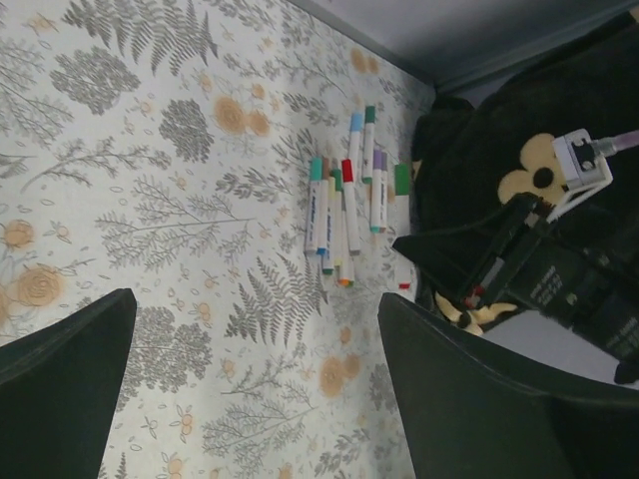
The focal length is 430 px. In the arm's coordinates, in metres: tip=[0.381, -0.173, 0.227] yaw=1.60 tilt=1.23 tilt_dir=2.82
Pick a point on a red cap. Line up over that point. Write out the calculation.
Red cap: at (345, 162)
Going straight down, the gripper lands at: (48, 318)
Gap right in the picture ≈ 0.323 m
Gap up in the picture ≈ 0.206 m
Picture right, in the arm's axes = (cos(yaw), sin(yaw)) = (cos(1.60), sin(1.60)) = (-0.029, 1.000)
Picture up, in the arm's axes = (-sin(yaw), cos(yaw)) = (-1.000, -0.029)
Move = gap right × picture right + gap up × picture up = 0.323 × (-0.029, 1.000) + 0.206 × (-1.000, -0.029) = (-0.215, 0.317) m
Goal = tip + move = (0.381, -0.173) + (-0.215, 0.317) = (0.166, 0.144) m
Length of the move = √((-0.215)² + 0.317²) = 0.383 m
Lined up before moving (within 0.02 m)? 0.383 ≥ 0.02, so no
